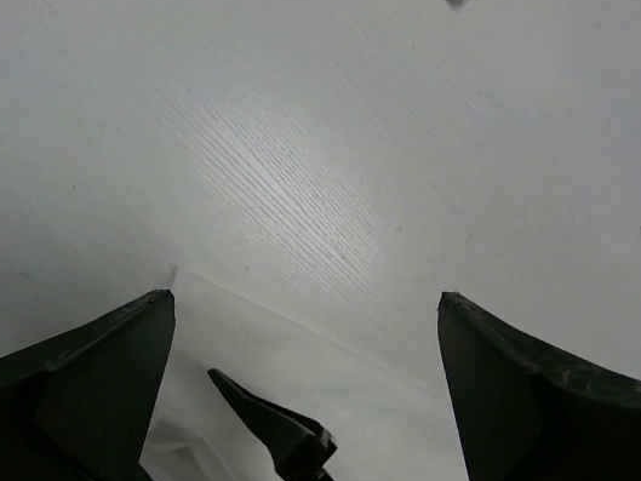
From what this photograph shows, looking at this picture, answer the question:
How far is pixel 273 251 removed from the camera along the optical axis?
351 mm

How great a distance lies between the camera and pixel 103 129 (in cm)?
31.5

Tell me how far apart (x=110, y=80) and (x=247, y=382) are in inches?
9.05

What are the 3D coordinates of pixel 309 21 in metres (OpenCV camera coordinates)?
(-0.008, -0.163, 0.354)

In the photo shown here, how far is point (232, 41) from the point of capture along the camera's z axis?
1.108ft

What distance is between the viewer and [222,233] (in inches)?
13.38

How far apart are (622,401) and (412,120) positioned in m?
0.341

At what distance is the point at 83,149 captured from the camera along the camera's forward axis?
0.312 metres

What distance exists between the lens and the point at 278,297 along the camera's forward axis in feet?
1.158

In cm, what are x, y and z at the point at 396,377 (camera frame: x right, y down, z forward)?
(6.2, 11.1, 38.4)

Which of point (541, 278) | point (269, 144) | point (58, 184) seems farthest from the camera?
point (541, 278)

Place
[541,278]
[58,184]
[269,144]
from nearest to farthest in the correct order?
[58,184], [269,144], [541,278]

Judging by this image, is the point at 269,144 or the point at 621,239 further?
the point at 621,239

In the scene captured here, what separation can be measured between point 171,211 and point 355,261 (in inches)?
5.57

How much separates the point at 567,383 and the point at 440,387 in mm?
340

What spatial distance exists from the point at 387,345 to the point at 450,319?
25.4 cm

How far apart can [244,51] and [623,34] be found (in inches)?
14.12

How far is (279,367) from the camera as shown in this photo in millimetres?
355

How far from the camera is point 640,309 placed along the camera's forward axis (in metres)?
0.461

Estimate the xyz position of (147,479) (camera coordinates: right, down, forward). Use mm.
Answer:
(-102, 141, 276)

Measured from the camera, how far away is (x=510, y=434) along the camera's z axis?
0.091 meters

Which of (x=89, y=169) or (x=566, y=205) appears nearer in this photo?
(x=89, y=169)
